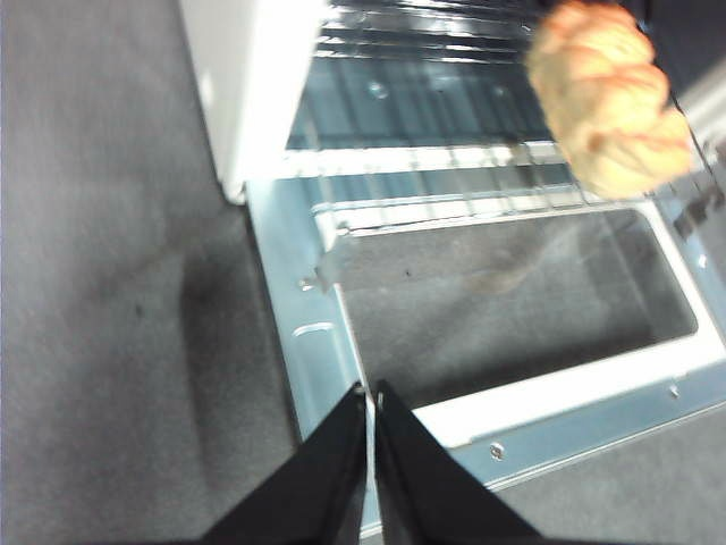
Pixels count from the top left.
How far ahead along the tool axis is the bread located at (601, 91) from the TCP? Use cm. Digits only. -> 14.5
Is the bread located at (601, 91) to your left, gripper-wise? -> No.
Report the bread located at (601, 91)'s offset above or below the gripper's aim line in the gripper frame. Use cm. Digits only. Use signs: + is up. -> 6.7
